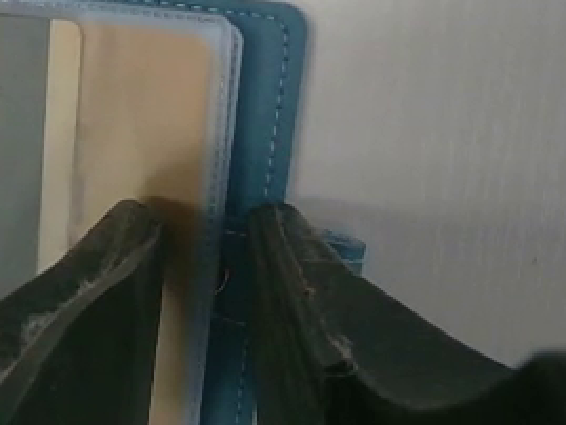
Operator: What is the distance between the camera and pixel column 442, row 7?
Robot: 5.6 inches
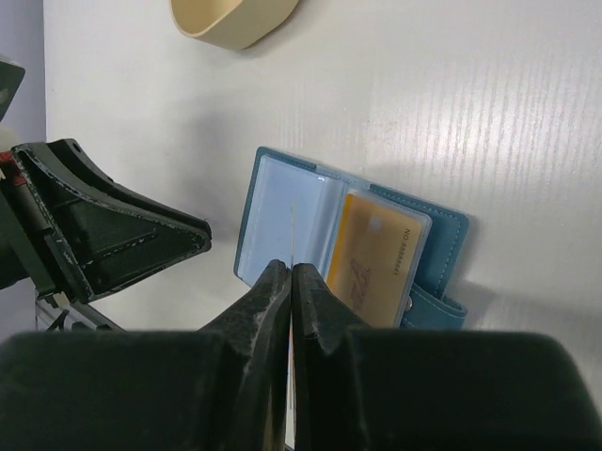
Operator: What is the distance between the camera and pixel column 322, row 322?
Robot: 3.2 inches
